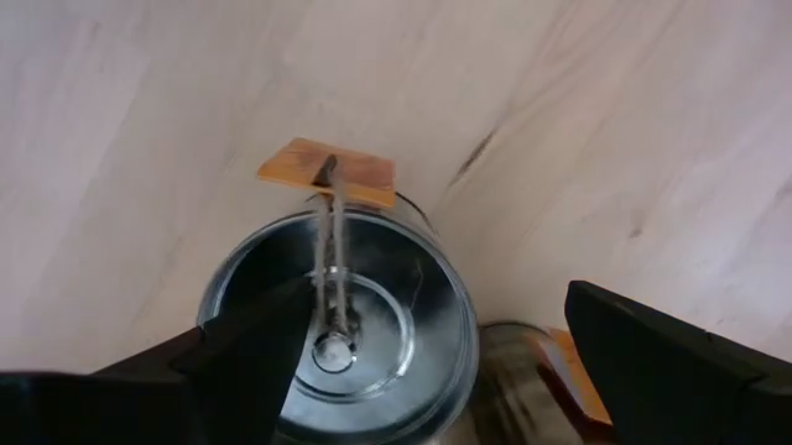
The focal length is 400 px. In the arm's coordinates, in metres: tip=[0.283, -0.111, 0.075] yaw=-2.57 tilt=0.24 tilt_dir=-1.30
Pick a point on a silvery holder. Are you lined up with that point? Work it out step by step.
Silvery holder: pixel (337, 328)
Where the gripper would land: (436, 296)
Gap right in the image ≈ -0.027 m
Gap up in the image ≈ -0.007 m
Image right, in the arm's axes = (cos(yaw), sin(yaw)) = (cos(-2.57), sin(-2.57)) = (-0.841, -0.541)
Image up, in the arm's axes = (-sin(yaw), cos(yaw)) = (0.541, -0.841)
Move = gap right × image right + gap up × image up = -0.027 × (-0.841, -0.541) + (-0.007) × (0.541, -0.841) = (0.019, 0.020) m
New position = tip + move = (0.283, -0.111) + (0.019, 0.020) = (0.302, -0.091) m
Length of the move = √(0.019² + 0.020²) = 0.028 m
Lined up (within 0.02 m)? 0.028 ≥ 0.02, so no
